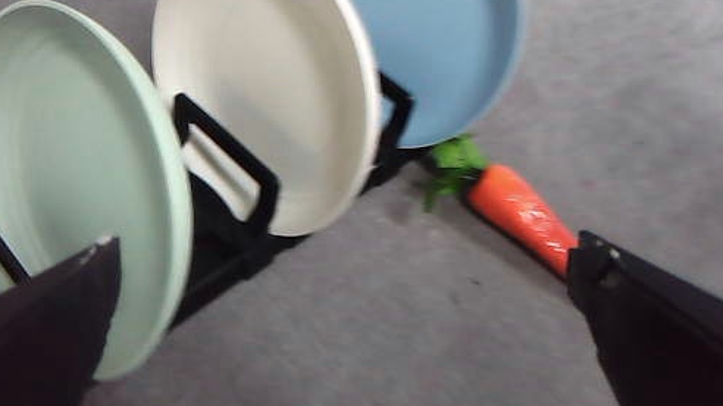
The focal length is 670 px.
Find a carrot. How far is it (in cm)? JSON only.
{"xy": [500, 194], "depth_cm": 50.9}
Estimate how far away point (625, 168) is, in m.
0.602
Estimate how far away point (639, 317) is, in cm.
10.8
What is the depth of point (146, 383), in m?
0.398
